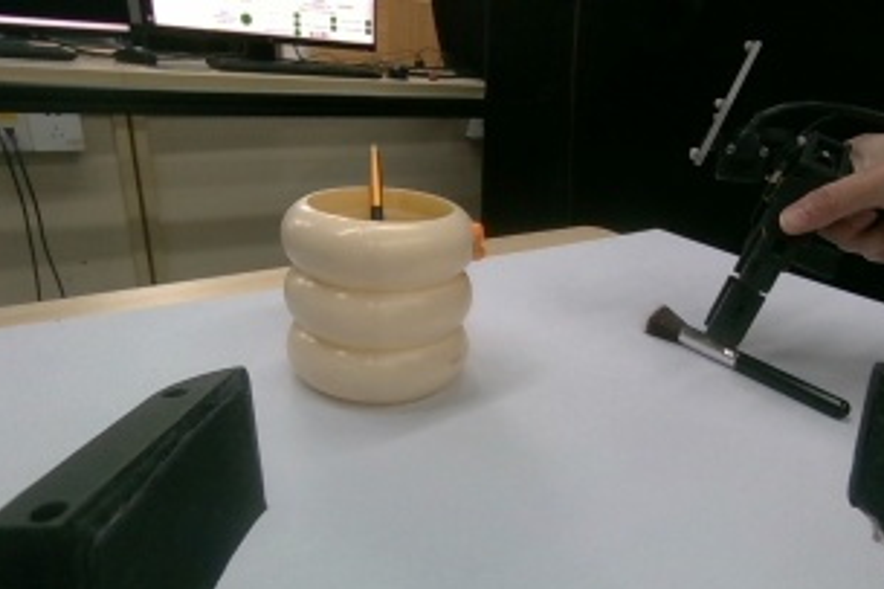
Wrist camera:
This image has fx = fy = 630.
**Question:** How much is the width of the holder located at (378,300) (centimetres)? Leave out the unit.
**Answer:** 9.7

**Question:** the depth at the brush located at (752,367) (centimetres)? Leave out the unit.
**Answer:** 40.8

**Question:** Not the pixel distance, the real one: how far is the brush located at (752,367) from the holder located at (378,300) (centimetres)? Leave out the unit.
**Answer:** 24.8

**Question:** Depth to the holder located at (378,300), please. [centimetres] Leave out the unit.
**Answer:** 31.1

